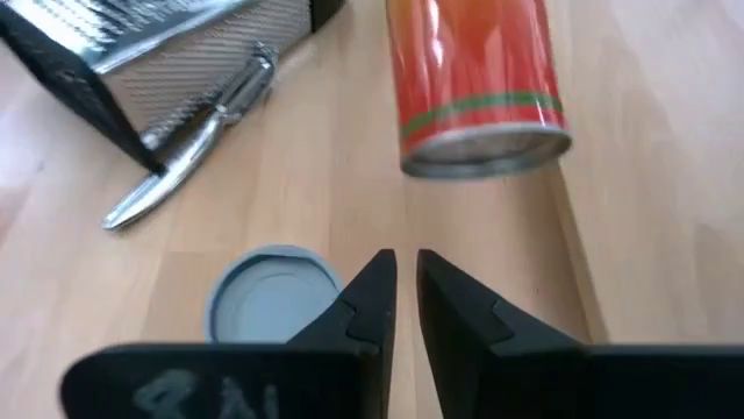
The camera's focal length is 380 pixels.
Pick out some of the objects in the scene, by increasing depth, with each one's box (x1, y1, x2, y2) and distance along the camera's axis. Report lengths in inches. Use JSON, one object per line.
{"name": "gray round lid", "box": [206, 246, 342, 343], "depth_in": 7.2}
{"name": "metal box grater", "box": [0, 0, 343, 173], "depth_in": 8.0}

